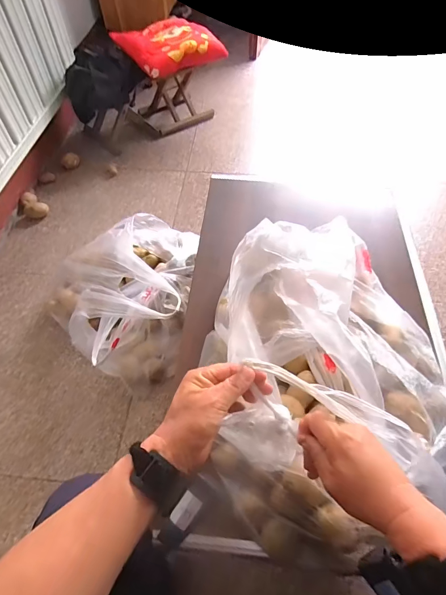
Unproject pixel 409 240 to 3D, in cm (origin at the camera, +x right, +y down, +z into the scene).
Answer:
(49.2, -15.1, 92.2)

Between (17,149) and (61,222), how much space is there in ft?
0.90

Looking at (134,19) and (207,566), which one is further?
(134,19)

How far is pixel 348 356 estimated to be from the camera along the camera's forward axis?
0.47 meters

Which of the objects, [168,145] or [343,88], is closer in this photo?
[168,145]

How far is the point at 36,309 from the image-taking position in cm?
108.7

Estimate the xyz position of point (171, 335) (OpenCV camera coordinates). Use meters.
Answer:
(-0.141, 0.105, 0.956)

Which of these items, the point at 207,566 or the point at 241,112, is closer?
the point at 207,566

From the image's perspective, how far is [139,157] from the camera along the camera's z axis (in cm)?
153.8

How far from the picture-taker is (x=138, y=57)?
1406 mm

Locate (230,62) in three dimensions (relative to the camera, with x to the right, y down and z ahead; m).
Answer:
(0.044, -1.352, 2.012)

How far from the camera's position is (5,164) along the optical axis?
1.14 metres

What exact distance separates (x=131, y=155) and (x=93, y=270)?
709 mm

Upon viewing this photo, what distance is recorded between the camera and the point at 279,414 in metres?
0.42

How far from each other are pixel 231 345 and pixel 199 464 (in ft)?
0.72

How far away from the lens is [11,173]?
116.6 centimetres

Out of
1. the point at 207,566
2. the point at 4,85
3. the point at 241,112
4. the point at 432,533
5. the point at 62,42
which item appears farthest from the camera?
the point at 241,112

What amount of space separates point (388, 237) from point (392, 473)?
70.6cm

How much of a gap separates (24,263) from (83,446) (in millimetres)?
652

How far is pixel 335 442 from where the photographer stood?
1.193ft

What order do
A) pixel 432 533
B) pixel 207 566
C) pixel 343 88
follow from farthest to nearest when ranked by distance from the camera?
1. pixel 343 88
2. pixel 207 566
3. pixel 432 533

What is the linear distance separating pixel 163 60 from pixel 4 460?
4.883ft

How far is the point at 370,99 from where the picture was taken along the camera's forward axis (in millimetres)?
2185
